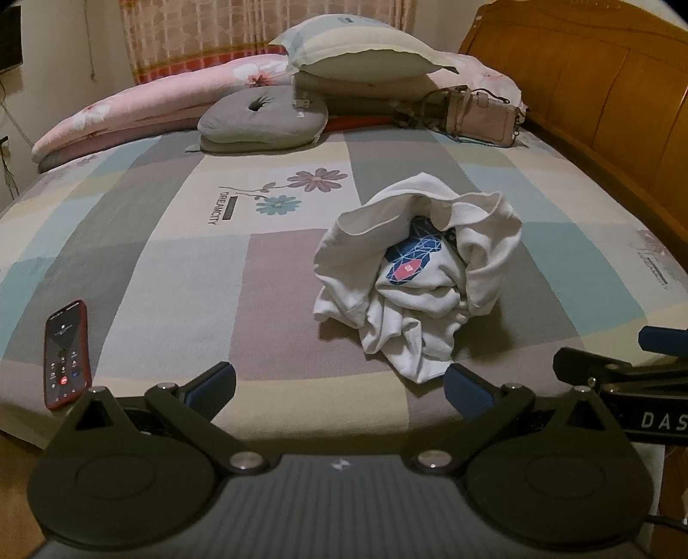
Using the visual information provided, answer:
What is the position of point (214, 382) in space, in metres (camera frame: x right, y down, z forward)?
(-0.052, 0.038, 0.121)

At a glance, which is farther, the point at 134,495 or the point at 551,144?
the point at 551,144

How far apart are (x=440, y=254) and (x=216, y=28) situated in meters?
2.556

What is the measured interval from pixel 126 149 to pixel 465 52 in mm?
1706

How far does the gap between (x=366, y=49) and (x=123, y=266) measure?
69.2cm

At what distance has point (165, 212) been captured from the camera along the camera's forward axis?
0.497 meters

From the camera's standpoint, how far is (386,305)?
0.979 feet

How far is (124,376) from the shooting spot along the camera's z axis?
0.917 ft

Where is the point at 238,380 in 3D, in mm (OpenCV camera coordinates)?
(-98, 87, 287)

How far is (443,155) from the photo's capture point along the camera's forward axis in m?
0.665

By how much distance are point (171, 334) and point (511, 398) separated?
33.8 centimetres

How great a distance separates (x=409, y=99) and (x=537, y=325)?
0.797m

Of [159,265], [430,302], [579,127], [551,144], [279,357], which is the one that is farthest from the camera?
[551,144]

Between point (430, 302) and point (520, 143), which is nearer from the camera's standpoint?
point (430, 302)

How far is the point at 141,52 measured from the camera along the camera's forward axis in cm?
162.0

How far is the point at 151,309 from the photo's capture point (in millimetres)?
344

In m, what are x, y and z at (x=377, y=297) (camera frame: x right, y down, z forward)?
(0.035, 0.007, 0.305)

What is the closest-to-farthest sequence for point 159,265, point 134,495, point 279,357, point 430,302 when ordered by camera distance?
point 134,495 < point 430,302 < point 279,357 < point 159,265

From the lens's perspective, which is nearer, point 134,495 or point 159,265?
point 134,495

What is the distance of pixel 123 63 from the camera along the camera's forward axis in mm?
1637

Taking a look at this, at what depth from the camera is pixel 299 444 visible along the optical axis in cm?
24.8

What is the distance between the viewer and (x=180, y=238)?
1.443 ft

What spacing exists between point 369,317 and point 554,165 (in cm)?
79.3
